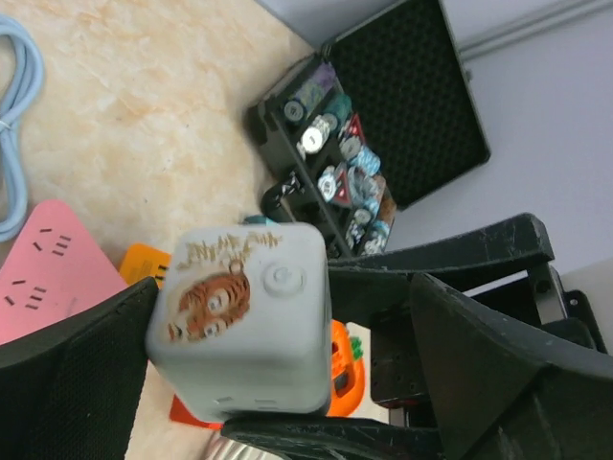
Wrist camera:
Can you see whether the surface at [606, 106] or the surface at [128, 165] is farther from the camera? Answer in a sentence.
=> Between the surface at [606, 106] and the surface at [128, 165], the object deeper in the scene is the surface at [606, 106].
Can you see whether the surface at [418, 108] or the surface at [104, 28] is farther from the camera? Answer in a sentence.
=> Between the surface at [418, 108] and the surface at [104, 28], the object deeper in the scene is the surface at [418, 108].
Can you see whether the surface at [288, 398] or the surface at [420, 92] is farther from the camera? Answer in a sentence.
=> Between the surface at [288, 398] and the surface at [420, 92], the object deeper in the scene is the surface at [420, 92].
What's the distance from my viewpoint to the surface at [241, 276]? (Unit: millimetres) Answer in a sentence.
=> The surface at [241, 276] lies at roughly 135 millimeters from the camera.
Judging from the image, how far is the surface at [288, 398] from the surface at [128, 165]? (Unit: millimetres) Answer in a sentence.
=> The surface at [288, 398] and the surface at [128, 165] sit about 336 millimeters from each other.
